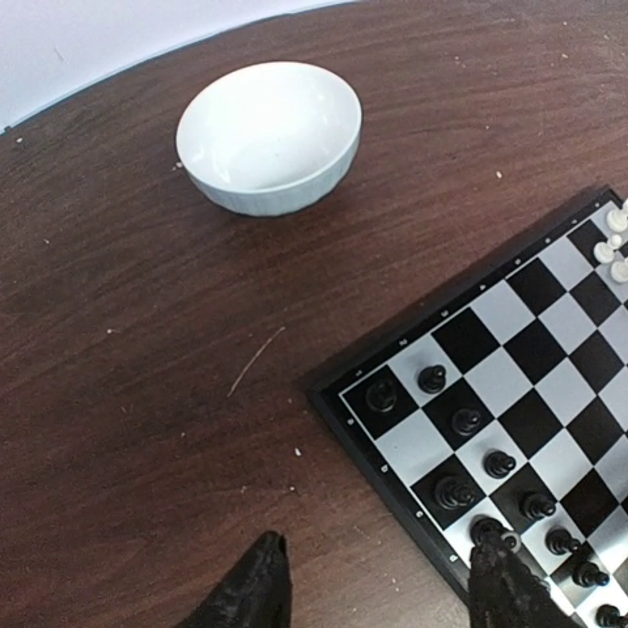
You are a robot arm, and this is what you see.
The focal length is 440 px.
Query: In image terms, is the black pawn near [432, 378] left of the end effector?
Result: No
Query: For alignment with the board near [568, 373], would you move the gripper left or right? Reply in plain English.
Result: Right, no doubt.
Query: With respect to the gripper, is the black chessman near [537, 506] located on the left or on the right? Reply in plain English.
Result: Hmm, right.
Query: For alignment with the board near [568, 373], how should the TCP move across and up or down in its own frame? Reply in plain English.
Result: The sideways and vertical offset from the gripper's axis to the board near [568, 373] is 4.6 inches to the right and 1.8 inches down.
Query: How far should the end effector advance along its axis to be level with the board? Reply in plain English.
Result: 6.3 inches along the approach axis.
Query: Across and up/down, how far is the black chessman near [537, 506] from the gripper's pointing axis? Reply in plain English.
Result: It's 3.5 inches to the right and 3.8 inches down in the gripper's frame.
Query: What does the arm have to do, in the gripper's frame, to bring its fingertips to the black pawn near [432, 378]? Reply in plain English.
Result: Measured from the fingertips in the tool frame, the black pawn near [432, 378] lies 1.1 inches to the right, 1.6 inches down and 5.9 inches forward.
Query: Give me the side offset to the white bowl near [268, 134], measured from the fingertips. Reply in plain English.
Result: For the white bowl: 3.3 inches to the left.
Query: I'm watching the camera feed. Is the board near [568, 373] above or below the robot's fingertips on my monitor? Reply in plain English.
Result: In the picture, the board near [568, 373] is above the robot's fingertips.
